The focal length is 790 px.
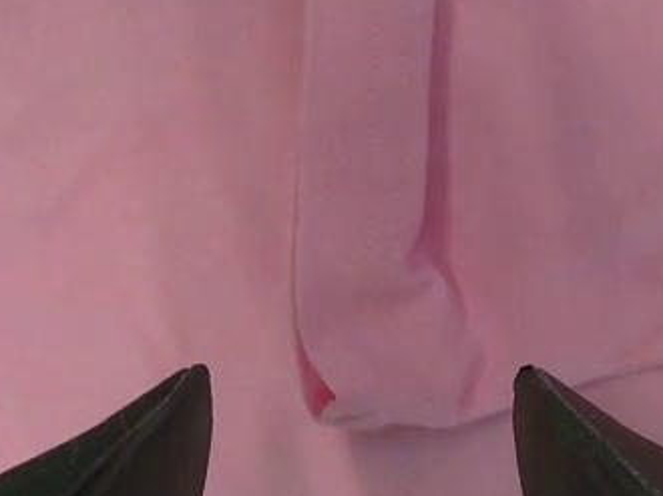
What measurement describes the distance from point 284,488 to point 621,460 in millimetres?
125

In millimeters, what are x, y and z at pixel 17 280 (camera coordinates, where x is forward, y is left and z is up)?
(220, 86, -9)

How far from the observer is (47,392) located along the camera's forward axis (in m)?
0.221

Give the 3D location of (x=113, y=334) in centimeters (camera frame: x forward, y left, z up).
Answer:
(21.3, 5.8, -2.3)

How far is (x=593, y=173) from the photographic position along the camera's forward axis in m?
0.177

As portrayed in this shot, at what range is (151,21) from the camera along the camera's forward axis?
202mm

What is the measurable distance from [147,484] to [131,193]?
11.4 centimetres

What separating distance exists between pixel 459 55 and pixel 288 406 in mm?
96

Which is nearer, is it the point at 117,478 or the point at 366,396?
the point at 117,478

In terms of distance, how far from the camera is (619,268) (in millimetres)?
177

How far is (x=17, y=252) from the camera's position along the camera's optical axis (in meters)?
0.219

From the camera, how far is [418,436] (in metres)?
0.193

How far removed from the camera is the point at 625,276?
177 mm

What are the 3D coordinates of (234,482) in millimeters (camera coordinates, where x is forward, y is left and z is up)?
(208, 26, -62)

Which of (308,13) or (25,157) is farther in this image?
(25,157)

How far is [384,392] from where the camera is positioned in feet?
0.627

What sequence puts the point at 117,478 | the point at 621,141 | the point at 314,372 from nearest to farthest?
the point at 117,478
the point at 621,141
the point at 314,372

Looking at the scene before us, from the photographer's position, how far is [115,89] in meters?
0.206

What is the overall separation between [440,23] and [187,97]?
0.213 ft

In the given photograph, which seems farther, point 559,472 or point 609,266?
point 609,266

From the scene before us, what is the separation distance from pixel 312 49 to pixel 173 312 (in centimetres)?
7.6

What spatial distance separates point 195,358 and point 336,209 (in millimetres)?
56

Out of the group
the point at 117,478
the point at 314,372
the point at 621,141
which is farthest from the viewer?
the point at 314,372
